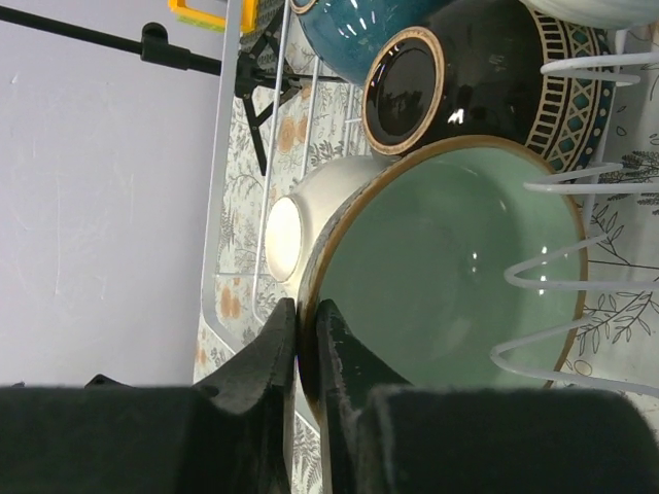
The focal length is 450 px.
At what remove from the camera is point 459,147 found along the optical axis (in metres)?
0.14

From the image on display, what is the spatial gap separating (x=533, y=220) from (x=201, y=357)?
652 millimetres

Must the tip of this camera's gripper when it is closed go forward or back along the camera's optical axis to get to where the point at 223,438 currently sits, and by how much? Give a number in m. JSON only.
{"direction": "back", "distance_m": 0.114}

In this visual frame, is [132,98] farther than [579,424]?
Yes

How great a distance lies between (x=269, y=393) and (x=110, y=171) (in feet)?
2.27

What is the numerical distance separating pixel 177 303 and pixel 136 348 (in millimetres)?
102

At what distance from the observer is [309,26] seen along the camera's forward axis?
26.2 centimetres

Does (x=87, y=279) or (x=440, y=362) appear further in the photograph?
(x=87, y=279)

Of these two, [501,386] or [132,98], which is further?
[132,98]

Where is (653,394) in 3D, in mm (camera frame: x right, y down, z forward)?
(131, 60, 184)

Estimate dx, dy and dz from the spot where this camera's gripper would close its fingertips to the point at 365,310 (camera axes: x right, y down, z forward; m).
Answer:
(0.020, 0.003, 0.015)

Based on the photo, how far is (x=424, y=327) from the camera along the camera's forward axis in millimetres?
179

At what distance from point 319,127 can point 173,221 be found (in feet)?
1.32

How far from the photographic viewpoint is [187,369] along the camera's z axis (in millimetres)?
800

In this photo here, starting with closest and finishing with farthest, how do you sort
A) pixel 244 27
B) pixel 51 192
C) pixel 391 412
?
pixel 391 412 → pixel 244 27 → pixel 51 192

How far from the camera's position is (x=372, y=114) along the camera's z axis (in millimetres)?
207

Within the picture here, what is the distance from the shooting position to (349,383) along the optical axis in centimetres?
7.7

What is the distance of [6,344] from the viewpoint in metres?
0.64

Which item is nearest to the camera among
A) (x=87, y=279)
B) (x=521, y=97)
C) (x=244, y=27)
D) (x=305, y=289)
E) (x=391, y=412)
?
(x=391, y=412)

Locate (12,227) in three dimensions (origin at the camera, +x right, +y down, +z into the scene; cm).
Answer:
(-45.5, -2.7, 61.5)

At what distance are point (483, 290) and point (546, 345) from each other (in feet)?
0.11

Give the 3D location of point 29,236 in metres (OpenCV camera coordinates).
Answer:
(-0.439, -0.016, 0.628)

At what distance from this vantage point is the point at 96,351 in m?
0.71

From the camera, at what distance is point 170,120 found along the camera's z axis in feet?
2.28

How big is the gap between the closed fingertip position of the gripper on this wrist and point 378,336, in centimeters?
3.5

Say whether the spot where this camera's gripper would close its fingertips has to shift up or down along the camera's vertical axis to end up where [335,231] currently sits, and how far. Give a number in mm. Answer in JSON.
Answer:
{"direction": "up", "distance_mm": 25}

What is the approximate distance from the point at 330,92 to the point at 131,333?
1.800ft
